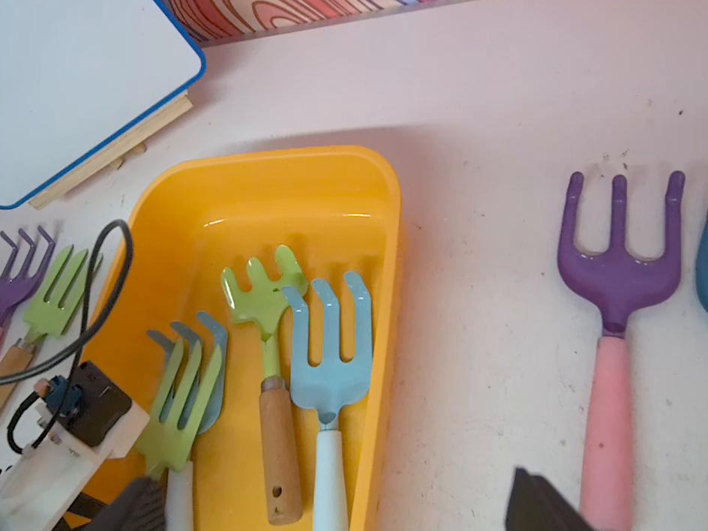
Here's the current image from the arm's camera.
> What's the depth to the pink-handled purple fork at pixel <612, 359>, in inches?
12.4 inches, roughly.
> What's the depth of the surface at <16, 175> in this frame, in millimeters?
555 millimeters from the camera.
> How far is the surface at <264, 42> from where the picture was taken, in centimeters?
Maybe 57.9 centimeters.
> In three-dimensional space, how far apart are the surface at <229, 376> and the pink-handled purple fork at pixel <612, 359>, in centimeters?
Best guess: 27.9 centimeters.
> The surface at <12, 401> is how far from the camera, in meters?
Looks like 0.493 meters.
